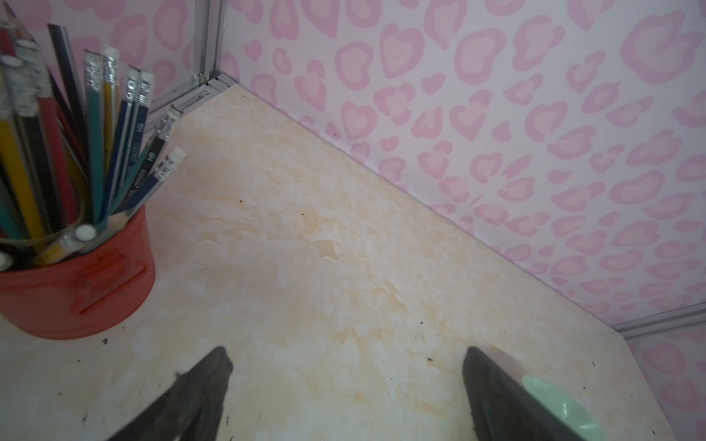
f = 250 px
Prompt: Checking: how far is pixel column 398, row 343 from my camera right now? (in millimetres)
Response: 325 millimetres

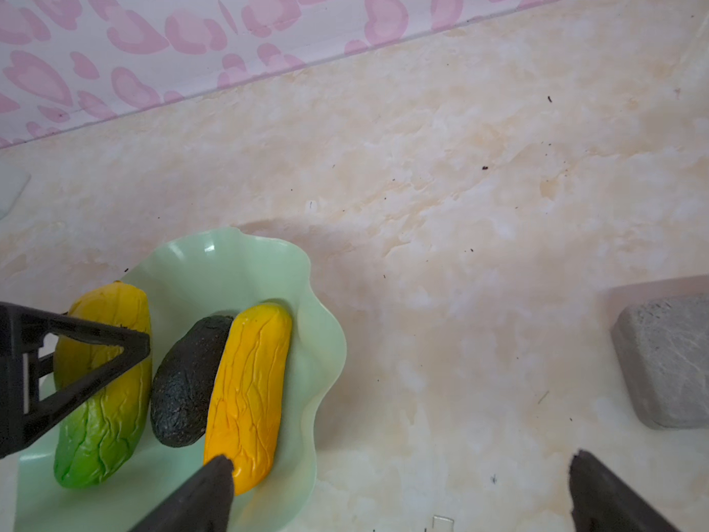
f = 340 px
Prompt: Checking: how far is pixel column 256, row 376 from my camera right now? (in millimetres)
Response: 247 millimetres

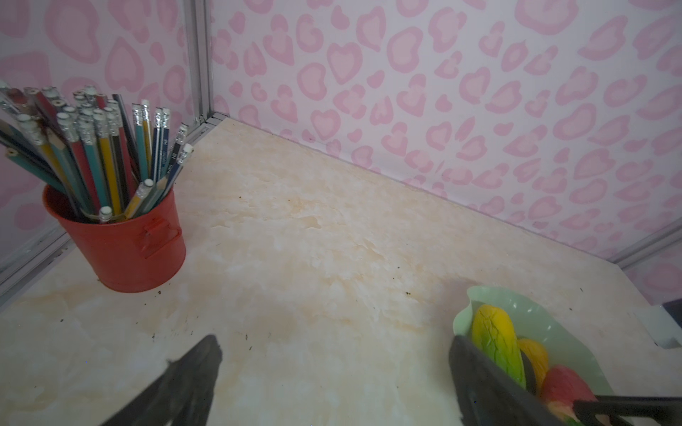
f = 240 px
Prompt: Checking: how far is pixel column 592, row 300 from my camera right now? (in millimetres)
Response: 524 millimetres

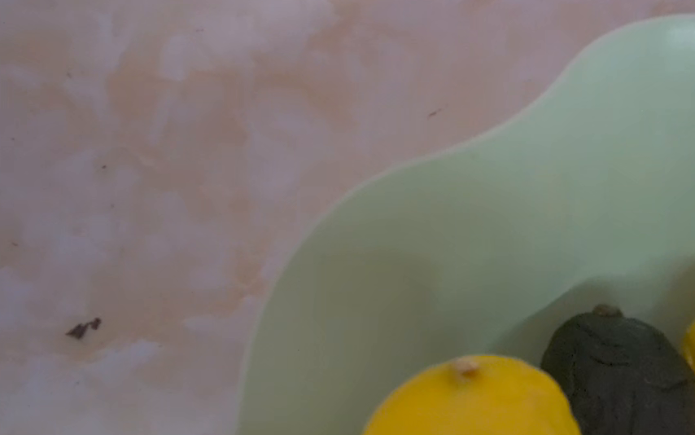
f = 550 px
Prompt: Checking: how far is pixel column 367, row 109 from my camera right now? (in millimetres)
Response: 163 millimetres

